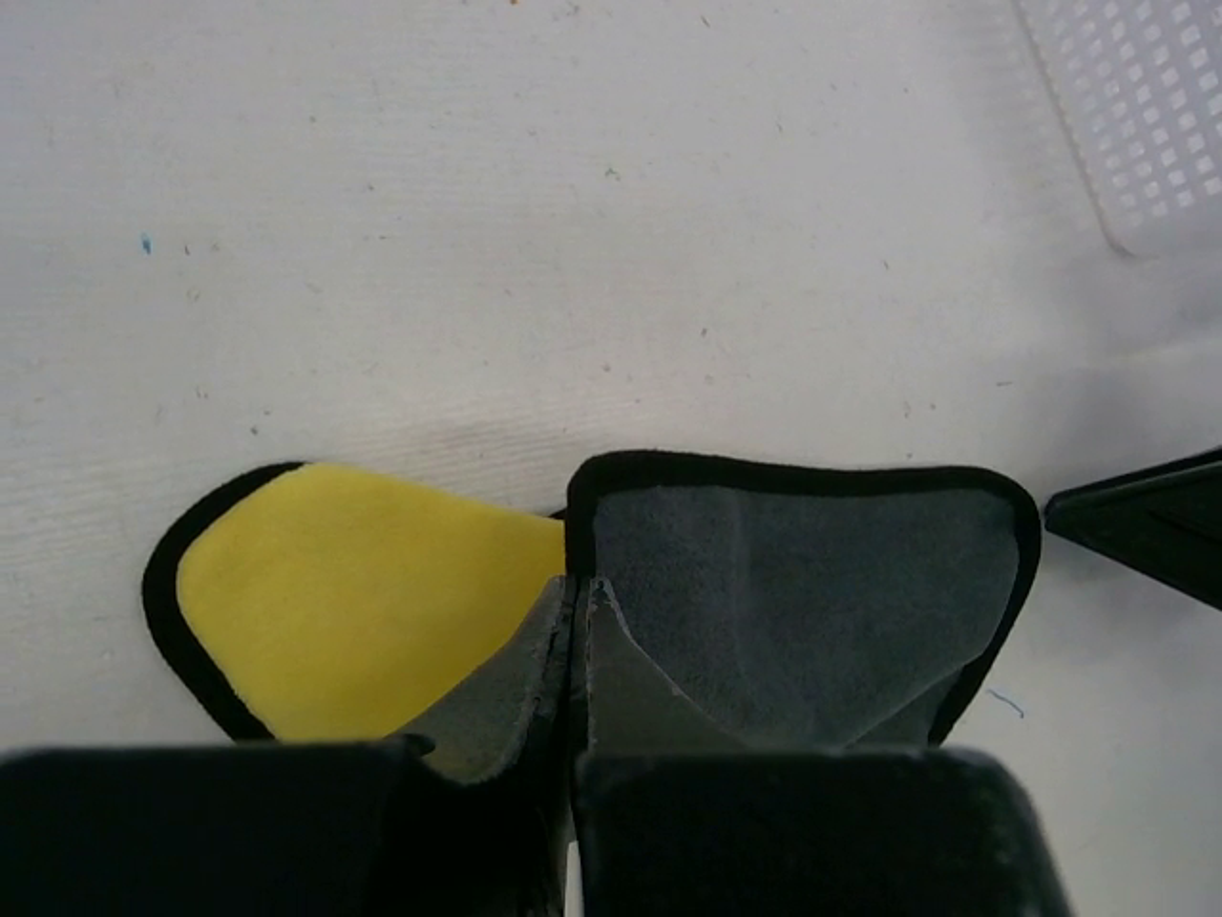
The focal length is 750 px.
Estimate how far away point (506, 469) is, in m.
0.252
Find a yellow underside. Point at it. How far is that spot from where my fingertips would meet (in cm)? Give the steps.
Where the fingertips would meet: at (582, 587), depth ~ 14.8 cm
Yellow underside: at (350, 591), depth ~ 22.3 cm
Ahead = object depth - fingertip depth = 22.3 - 14.8 = 7.5 cm
Right of the fingertips ~ -7.4 cm
Down from the fingertips ~ 1.4 cm
Total distance = sqrt(ahead**2 + right**2 + down**2) = sqrt(7.5**2 + (-7.4)**2 + 1.4**2) = 10.6 cm
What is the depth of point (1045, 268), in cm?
37.1
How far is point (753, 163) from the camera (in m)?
0.311
